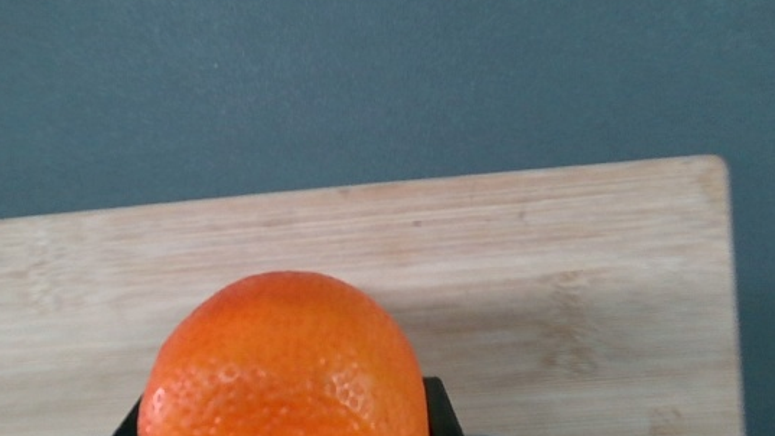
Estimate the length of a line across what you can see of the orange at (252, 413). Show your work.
Real size: about 6.2 cm
Edge pixels: (140, 413), (426, 413)
Size in pixels = 426 - 140 = 286 px
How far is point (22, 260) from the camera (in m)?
0.200
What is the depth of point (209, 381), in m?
0.111
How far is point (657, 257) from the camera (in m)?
0.185
